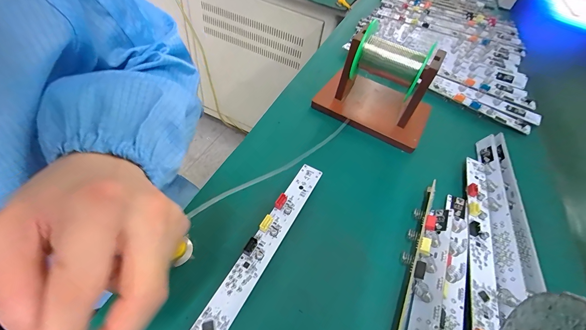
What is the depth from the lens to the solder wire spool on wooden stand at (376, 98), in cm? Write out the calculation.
Edges: (313, 97), (417, 146)
Real size parallel to the image plane ≈ 14.0 cm
Apparent size = √((417 − 313)² + (146 − 97)²) = 115 px
Focal length ≈ 270 px
Distance = focal length × real size ÷ apparent size = 270 × 14.0 ÷ 115 = 32.9 cm
